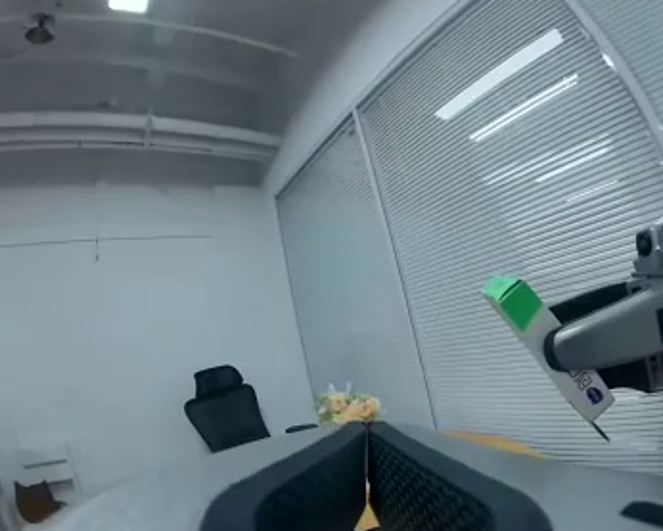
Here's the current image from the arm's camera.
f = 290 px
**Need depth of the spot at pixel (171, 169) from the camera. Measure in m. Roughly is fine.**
I'd estimate 2.36 m.

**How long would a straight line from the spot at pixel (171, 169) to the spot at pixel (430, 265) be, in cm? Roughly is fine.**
Around 232 cm, point to point.

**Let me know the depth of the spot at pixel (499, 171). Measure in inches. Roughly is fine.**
Maybe 37 in.

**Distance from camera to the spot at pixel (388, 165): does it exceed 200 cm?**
No.

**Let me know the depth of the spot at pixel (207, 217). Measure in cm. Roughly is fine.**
Approximately 240 cm.

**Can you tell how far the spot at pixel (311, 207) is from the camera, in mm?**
Close to 2004 mm.

